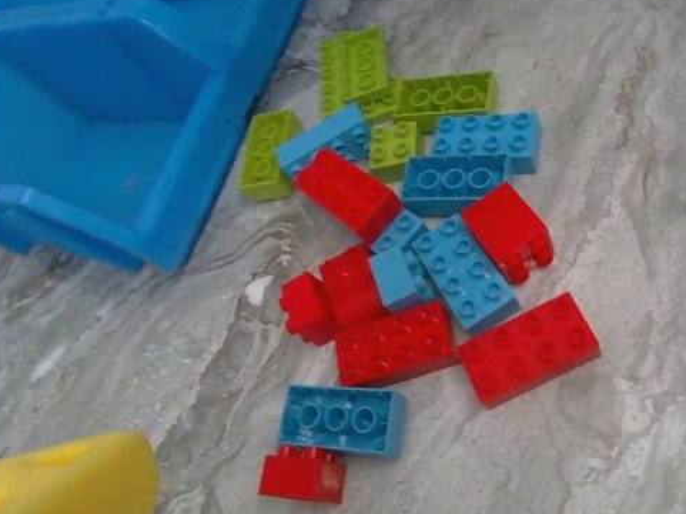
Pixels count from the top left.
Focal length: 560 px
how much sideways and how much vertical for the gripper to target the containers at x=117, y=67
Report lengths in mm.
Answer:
left: 238; up: 17
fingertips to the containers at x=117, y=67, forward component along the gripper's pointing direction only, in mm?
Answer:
370
